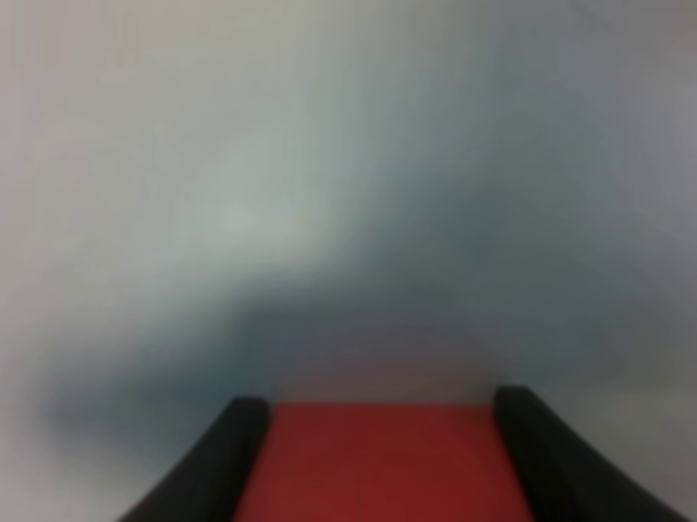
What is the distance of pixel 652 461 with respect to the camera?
91mm

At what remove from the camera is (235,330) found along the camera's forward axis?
0.418ft

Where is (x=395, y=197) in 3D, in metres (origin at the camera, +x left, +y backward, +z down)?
(-0.008, -0.119, -0.012)

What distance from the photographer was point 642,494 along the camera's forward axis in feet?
0.320

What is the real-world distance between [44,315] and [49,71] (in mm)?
46

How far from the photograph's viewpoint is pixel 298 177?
11.9 cm

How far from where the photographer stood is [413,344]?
126 mm

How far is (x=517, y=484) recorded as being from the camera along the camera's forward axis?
0.349 feet

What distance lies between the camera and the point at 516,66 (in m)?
0.112

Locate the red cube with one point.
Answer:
(382, 461)

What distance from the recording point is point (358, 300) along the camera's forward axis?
12.5 cm

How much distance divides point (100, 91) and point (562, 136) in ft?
0.265

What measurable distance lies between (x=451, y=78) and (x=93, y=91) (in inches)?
2.47

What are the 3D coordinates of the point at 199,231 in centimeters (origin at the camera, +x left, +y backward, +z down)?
(2.8, -12.3, -0.6)

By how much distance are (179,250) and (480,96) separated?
6.1cm
